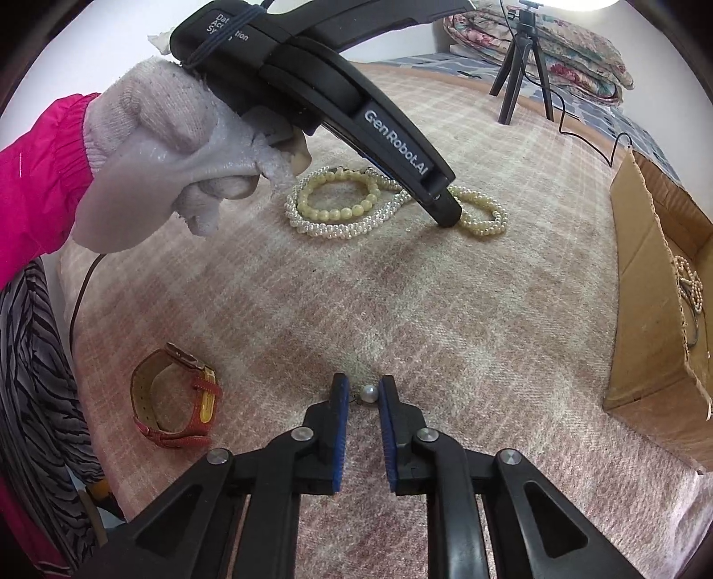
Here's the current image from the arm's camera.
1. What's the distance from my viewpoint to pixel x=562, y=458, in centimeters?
The depth is 9.1cm.
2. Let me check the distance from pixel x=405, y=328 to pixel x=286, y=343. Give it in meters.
About 0.061m, straight-line.
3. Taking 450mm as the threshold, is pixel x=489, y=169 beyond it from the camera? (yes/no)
no
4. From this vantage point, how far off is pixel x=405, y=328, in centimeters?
Pixel x=405, y=328 sits about 13.4cm away.
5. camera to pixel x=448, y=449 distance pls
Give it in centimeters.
Its depth is about 6.8cm.
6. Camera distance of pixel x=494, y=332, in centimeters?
Looks like 12.7cm.
